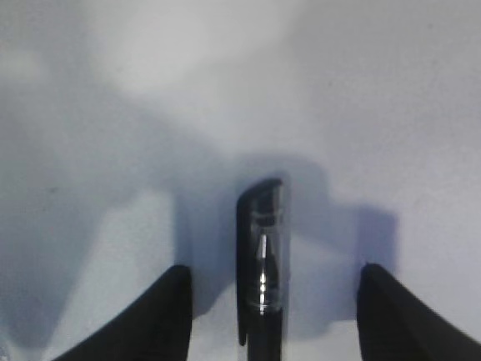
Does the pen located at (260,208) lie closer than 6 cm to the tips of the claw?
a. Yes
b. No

a

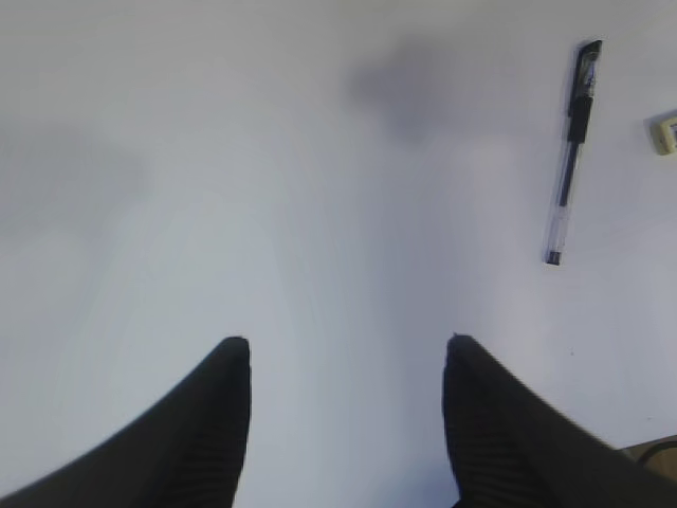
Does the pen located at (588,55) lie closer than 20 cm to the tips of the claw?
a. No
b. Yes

a

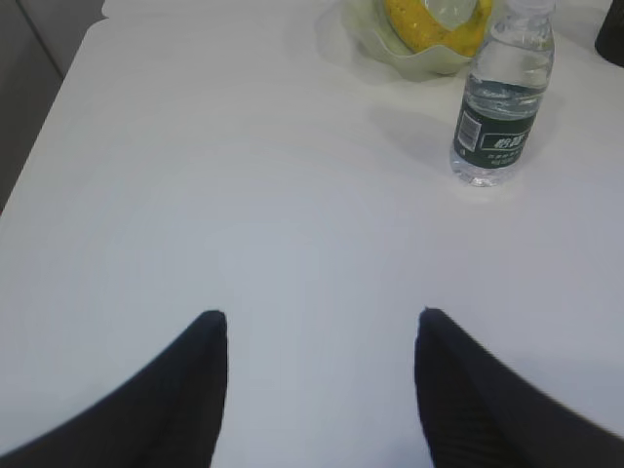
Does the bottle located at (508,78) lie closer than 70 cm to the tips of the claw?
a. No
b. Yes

b

